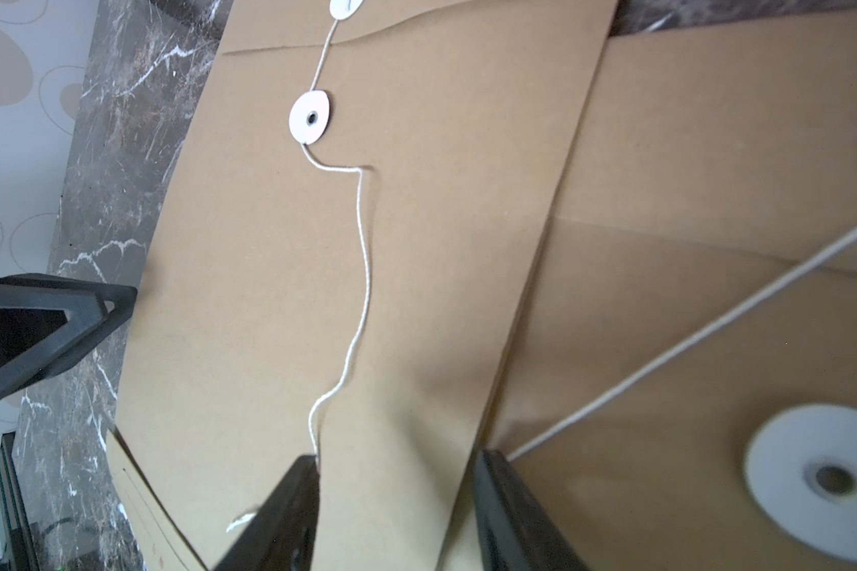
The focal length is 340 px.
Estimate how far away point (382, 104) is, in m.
0.14
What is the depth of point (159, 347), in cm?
22.3
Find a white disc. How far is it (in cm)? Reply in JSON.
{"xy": [310, 109], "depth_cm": 16.7}
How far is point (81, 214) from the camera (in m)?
0.42
